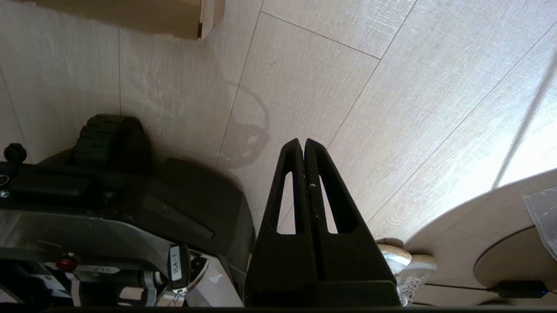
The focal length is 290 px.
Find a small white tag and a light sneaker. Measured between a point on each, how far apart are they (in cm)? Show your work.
Small white tag: pixel (175, 250), depth: about 36.6 cm
Light sneaker: pixel (416, 273), depth: about 76.4 cm
Gap in the image plane: about 53.8 cm
Depth gap = 76.4 - 36.6 = 39.8 cm
Straight-line distance = sqrt(gap in the image plane^2 + depth gap^2) = sqrt(53.8^2 + 39.8^2) = 66.9 cm
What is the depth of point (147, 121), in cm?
54.1
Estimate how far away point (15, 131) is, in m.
0.571
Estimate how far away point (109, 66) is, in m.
0.474
